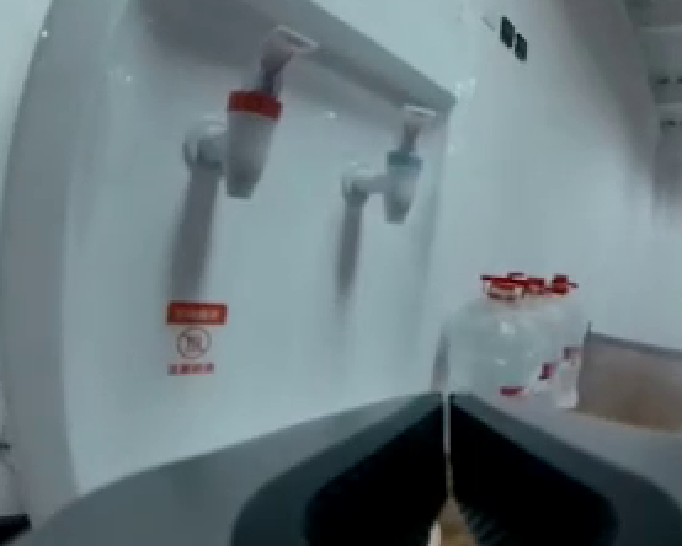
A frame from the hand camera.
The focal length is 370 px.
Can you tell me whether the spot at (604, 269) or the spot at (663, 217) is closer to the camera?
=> The spot at (604, 269) is closer to the camera.
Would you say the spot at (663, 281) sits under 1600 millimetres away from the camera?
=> no
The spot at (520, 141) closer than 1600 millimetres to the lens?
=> yes
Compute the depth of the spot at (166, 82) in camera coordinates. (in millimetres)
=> Close to 163 millimetres.
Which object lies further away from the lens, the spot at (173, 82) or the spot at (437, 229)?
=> The more distant is the spot at (437, 229).
